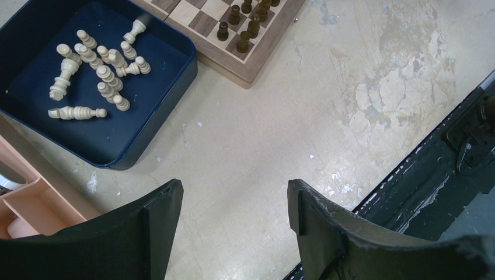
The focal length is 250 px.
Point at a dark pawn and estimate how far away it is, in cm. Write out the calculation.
Pixel: (222, 33)
Opposite edges: (222, 21), (222, 41)
Size in the image = 41 - 21 = 20 px
Physical size ≈ 2.8 cm
Distance from the camera = focal length · physical size / size in the image = 250 · 2.8 / 20 = 35.0 cm
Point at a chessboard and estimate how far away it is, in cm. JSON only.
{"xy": [195, 17], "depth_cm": 34.2}
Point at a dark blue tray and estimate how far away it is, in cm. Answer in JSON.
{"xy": [108, 140], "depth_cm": 32.2}
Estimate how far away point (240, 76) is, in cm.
34.1
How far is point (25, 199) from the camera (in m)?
0.261
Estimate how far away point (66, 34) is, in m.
0.333
